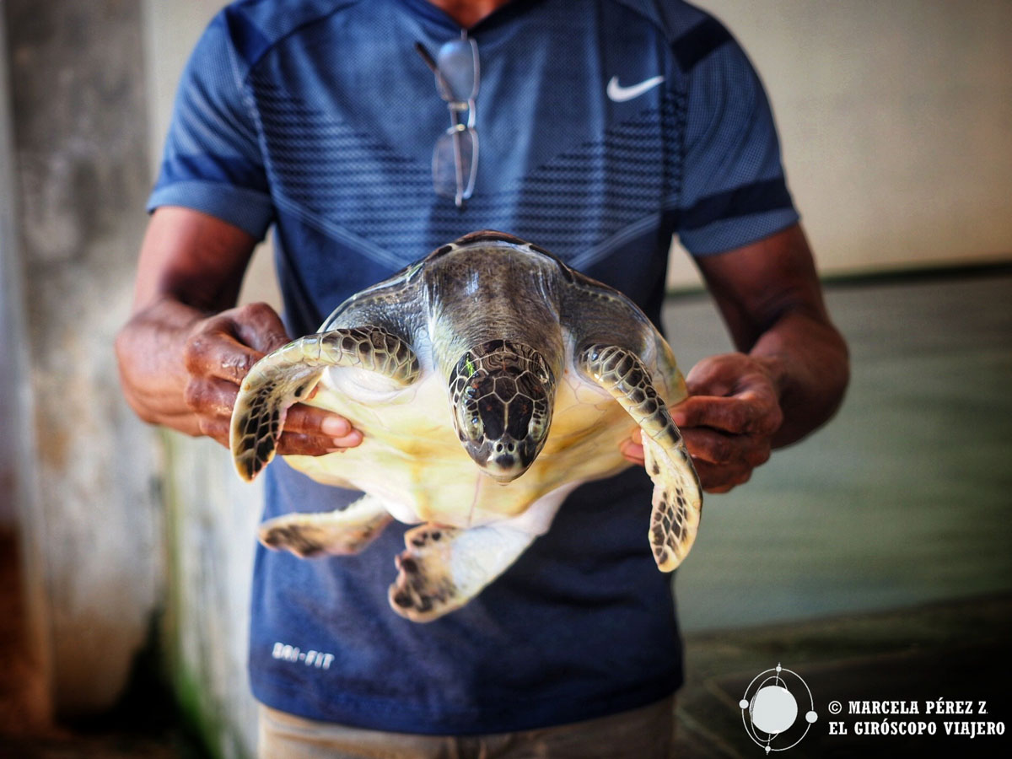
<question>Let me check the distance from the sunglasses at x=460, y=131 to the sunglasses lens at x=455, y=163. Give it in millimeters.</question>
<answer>27</answer>
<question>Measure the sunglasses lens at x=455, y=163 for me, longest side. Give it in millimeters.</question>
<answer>53</answer>
